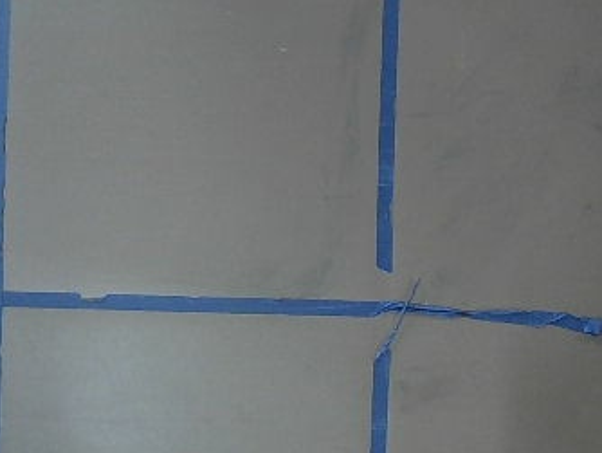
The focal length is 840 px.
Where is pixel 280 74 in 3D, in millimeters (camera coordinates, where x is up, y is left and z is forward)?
(93, 12, 532)

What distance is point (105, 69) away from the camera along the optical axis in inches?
21.34

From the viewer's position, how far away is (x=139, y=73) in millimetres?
540

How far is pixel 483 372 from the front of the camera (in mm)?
509

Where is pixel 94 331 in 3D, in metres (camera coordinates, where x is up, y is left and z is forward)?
(-0.066, 0.130, 0.532)

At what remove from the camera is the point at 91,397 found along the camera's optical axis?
530mm

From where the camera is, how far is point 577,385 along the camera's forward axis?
50.3cm

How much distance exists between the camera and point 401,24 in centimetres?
52.7

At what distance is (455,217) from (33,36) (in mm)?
287

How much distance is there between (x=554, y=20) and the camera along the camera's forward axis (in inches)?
20.42

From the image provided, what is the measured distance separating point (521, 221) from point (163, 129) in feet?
0.756

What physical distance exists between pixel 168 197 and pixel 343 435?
0.607ft

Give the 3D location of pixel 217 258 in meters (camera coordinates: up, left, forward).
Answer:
(-0.021, 0.052, 0.528)

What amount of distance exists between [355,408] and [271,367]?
59 millimetres

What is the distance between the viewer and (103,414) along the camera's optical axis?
0.528m

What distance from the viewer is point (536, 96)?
517 millimetres

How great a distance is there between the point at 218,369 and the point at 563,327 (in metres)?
0.216

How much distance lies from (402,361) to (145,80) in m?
0.238
